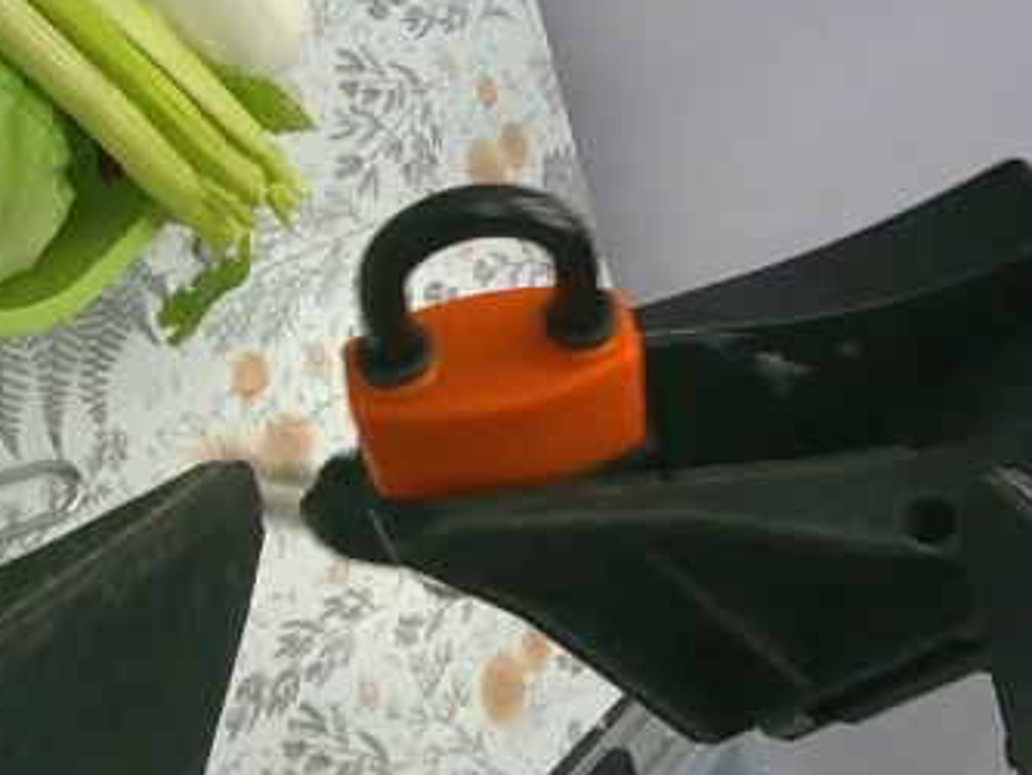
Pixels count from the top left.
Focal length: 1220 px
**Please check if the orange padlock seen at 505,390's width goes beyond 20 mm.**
yes

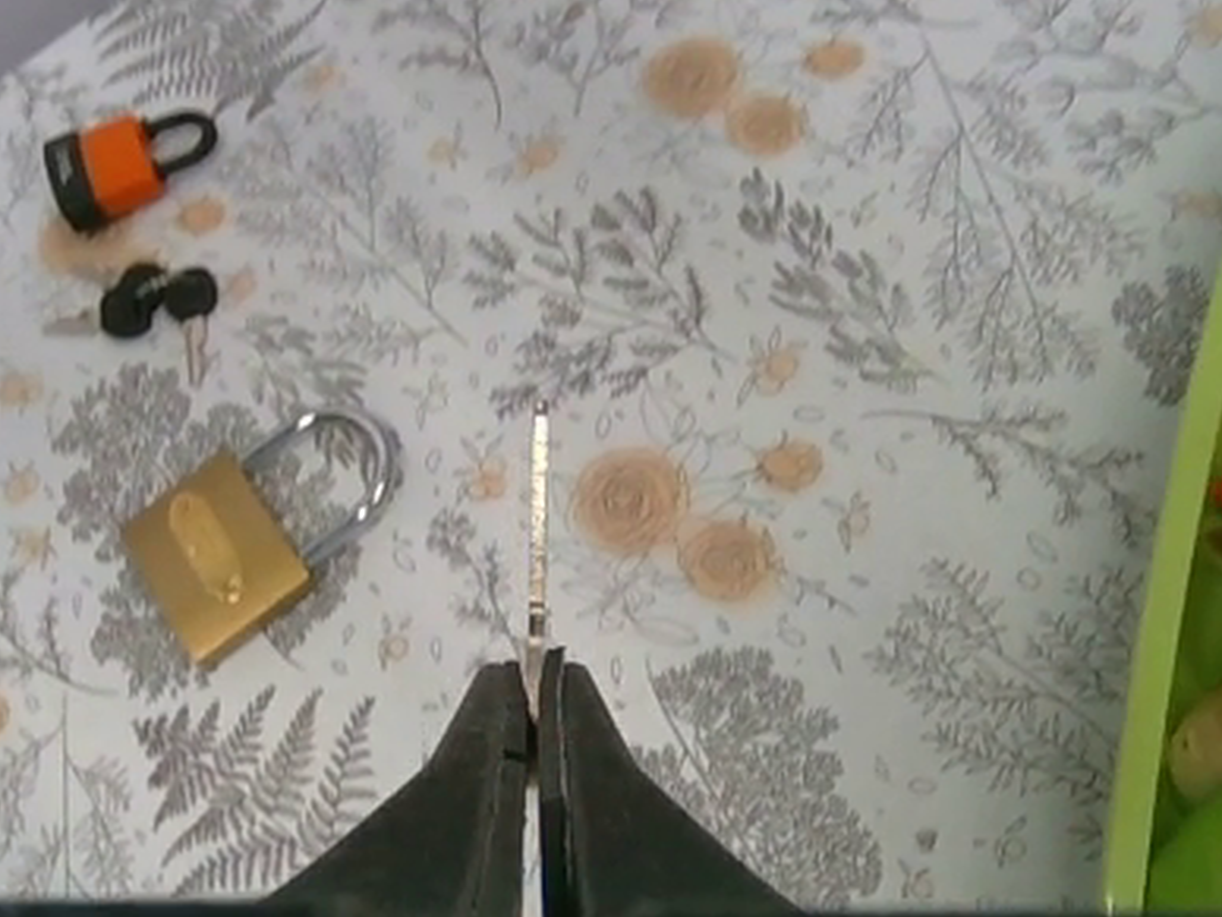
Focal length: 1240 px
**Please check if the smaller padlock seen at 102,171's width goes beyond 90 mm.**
no

